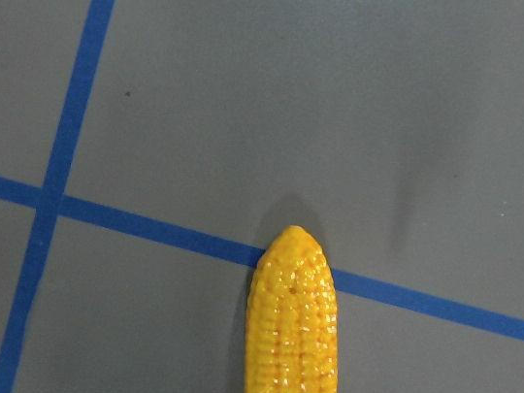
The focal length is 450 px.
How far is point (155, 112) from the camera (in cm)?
20.0
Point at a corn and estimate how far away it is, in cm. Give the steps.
Location: (291, 369)
Endpoints: (246, 314), (336, 314)
Span in pixels = 336 − 246 = 90 px
Physical span ≈ 3.7 cm
Depth = focal length × physical span / span in pixels = 450 × 3.7 / 90 = 18.5 cm
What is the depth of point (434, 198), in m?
0.210
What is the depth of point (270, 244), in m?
0.208
